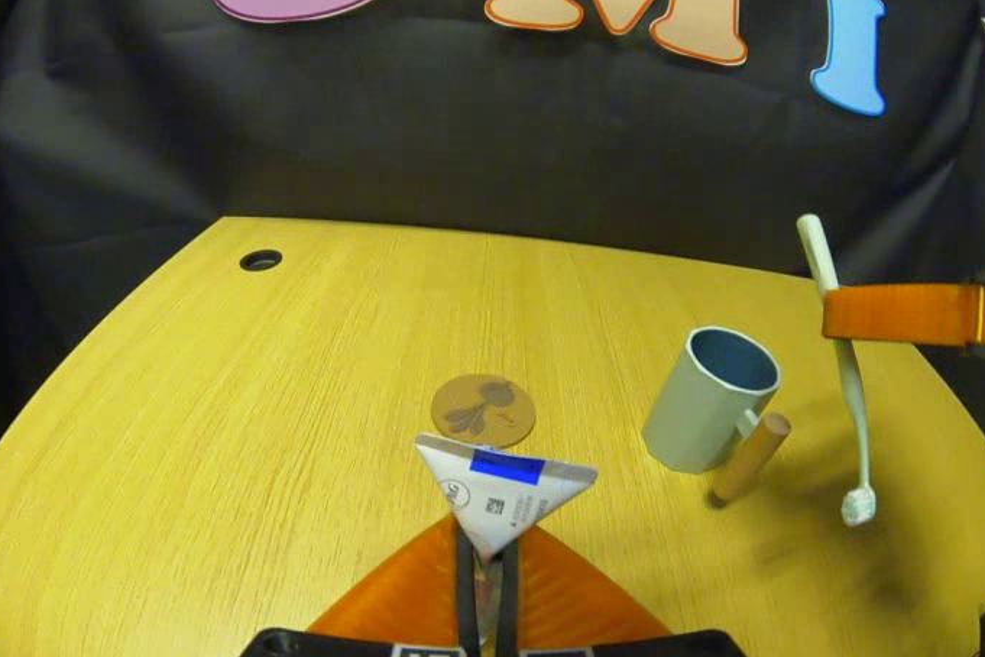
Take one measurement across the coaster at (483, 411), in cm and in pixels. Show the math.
True size: about 8.2 cm
Edge pixels: (432, 403), (535, 416)
Size in the image = sqrt((535 - 432)^2 + (416 - 403)^2) = 104 px
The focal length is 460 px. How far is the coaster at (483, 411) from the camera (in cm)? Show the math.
Distance = focal length * true size / size in the image = 460 * 8.2 / 104 = 36.3 cm
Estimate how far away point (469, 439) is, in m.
0.333
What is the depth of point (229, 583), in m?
0.202
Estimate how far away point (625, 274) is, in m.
0.592
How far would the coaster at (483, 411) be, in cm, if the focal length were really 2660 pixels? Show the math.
Distance = focal length * true size / size in the image = 2660 * 8.2 / 104 = 209.7 cm
